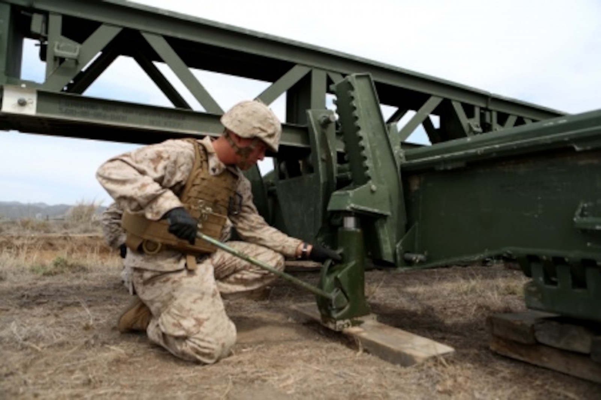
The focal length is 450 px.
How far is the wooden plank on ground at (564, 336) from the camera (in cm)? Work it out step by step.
Opposite edges: (534, 329), (591, 341)
Actual size ≈ 30.5 cm
Size in the image = √((591 - 534)² + (341 - 329)²) = 58 px
Depth = focal length · actual size / size in the image = 450 · 30.5 / 58 = 236.6 cm
